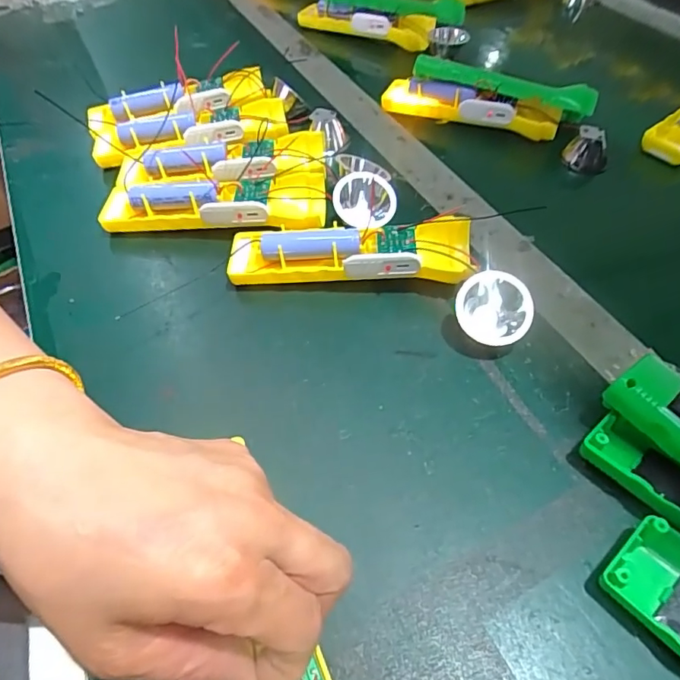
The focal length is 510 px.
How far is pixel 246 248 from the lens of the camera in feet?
1.101

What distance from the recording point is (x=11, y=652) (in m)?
0.273

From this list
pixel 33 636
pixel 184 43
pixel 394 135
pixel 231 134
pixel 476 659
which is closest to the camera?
pixel 476 659

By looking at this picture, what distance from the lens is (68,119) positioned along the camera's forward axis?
49.6 centimetres

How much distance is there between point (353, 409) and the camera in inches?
11.43

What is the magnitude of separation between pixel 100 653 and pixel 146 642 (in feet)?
0.044

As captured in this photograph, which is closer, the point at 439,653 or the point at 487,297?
the point at 439,653

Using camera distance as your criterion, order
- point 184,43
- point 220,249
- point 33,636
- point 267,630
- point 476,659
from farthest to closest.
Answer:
point 184,43 → point 220,249 → point 33,636 → point 476,659 → point 267,630

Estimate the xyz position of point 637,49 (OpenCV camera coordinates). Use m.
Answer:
(0.462, -0.451, 0.786)

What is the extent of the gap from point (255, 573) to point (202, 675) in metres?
0.049

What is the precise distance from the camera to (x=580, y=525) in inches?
9.81

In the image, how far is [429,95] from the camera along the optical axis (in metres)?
0.490

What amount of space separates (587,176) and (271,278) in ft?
1.023

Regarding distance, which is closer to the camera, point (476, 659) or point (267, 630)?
point (267, 630)

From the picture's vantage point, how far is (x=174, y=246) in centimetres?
38.0

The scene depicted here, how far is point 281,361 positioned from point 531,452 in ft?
0.500

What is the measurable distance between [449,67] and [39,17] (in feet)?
1.770

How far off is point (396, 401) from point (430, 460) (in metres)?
0.040

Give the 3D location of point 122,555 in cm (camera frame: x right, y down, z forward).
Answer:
(-6.4, 6.3, 14.7)

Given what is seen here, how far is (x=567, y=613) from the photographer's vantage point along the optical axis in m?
0.226

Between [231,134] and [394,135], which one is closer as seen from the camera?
[231,134]

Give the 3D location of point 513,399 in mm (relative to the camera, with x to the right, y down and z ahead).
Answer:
(101, 35, 294)

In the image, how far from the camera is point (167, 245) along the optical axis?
38.1cm
